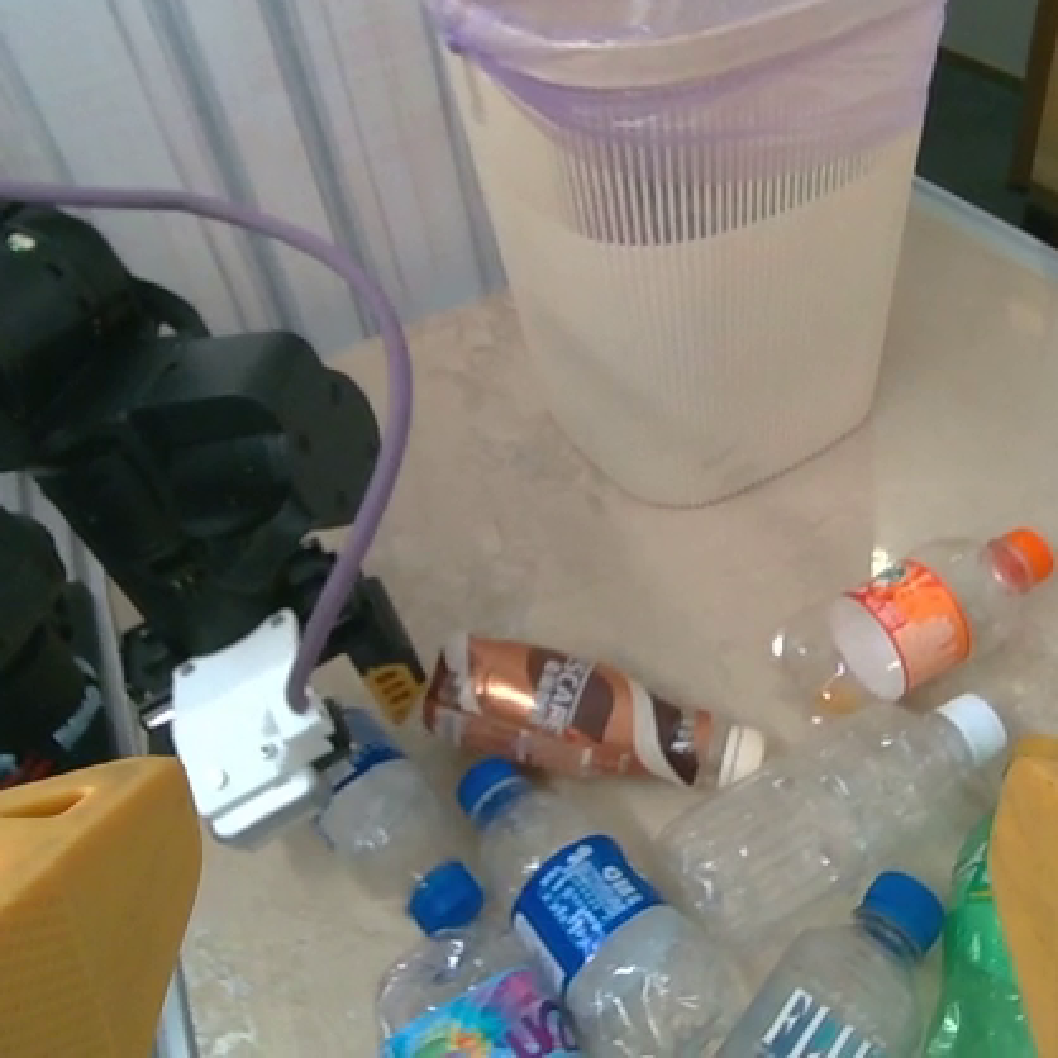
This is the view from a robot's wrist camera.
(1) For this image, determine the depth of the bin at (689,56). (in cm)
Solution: 42.0 cm
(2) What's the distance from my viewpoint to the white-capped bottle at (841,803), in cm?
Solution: 44.0 cm
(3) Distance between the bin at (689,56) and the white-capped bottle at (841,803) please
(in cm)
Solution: 33.1 cm
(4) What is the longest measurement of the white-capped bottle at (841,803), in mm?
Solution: 162 mm
